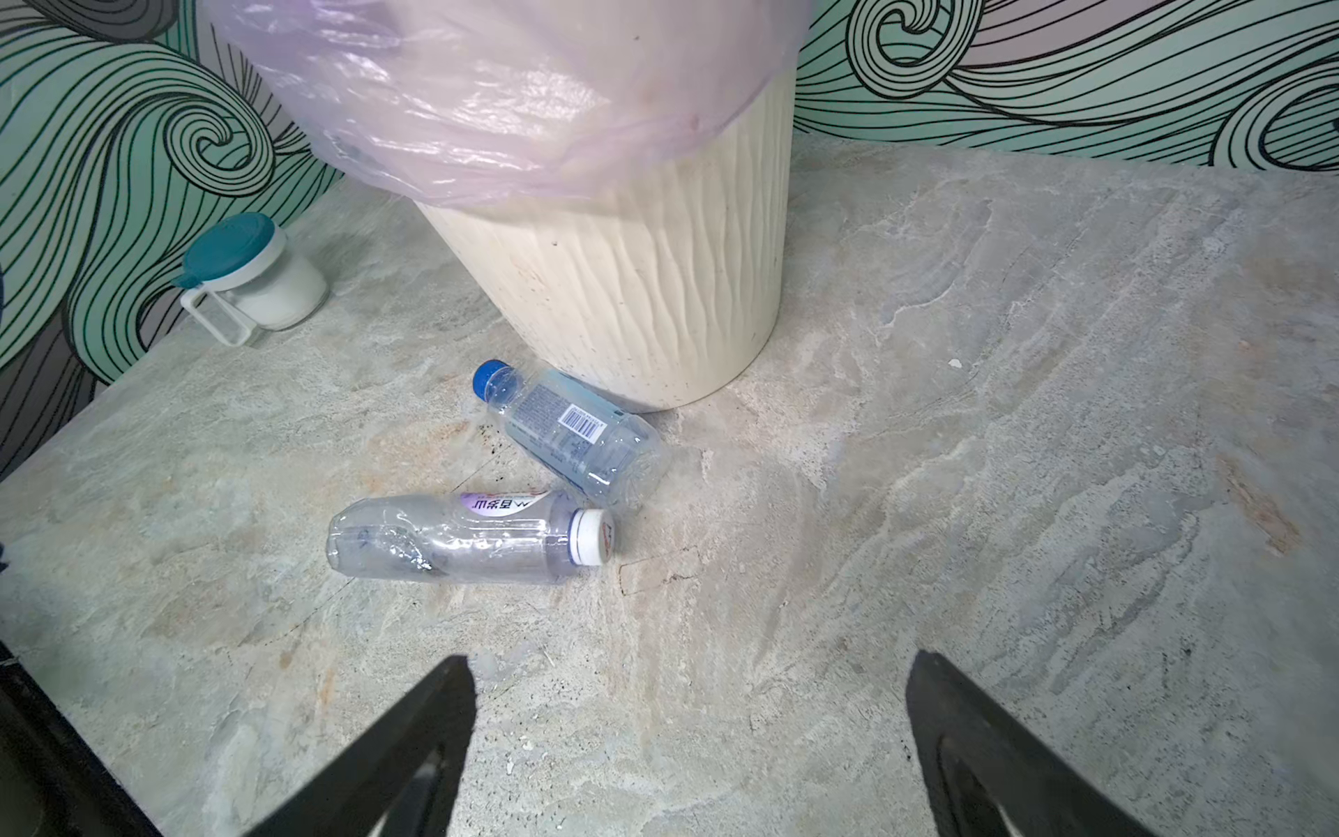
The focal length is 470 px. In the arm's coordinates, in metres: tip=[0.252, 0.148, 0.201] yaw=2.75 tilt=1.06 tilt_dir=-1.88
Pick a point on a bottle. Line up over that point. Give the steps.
Bottle: pixel (527, 538)
Going straight down, the gripper lands at: (739, 723)
Offset right in the picture ≈ -0.116 m
Offset up in the picture ≈ 0.088 m
Picture right, in the arm's axes = (cos(yaw), sin(yaw)) = (cos(2.75), sin(2.75)) = (-0.924, 0.382)
Picture up, in the arm's axes = (-sin(yaw), cos(yaw)) = (-0.382, -0.924)
Move = offset right · picture right + offset up · picture up = -0.116 · (-0.924, 0.382) + 0.088 · (-0.382, -0.924) = (0.074, -0.126) m
New position = tip + move = (0.252, 0.148) + (0.074, -0.126) = (0.326, 0.022) m
Distance to move = √(0.074² + (-0.126)²) = 0.146 m
Already lined up (within 0.02 m)? 0.146 ≥ 0.02, so no
